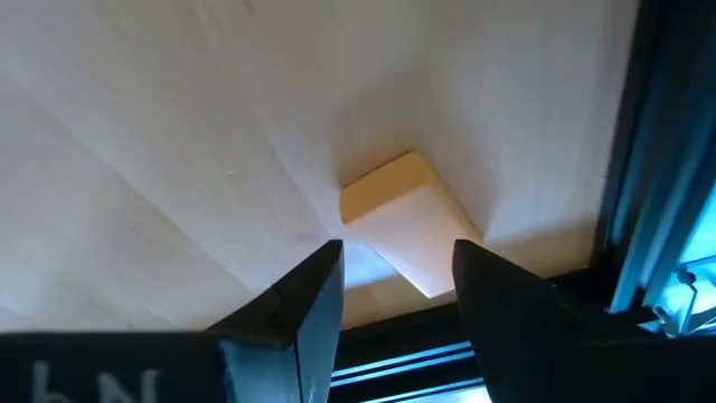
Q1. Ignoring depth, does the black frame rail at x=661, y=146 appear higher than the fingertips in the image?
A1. Yes

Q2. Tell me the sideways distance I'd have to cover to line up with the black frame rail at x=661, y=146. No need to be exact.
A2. Right by 8 centimetres

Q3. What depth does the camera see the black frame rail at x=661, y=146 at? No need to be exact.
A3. 10 centimetres

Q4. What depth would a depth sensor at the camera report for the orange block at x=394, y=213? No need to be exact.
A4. 11 centimetres

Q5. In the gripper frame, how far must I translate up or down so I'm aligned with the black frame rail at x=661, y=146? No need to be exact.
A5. Up by 3 centimetres

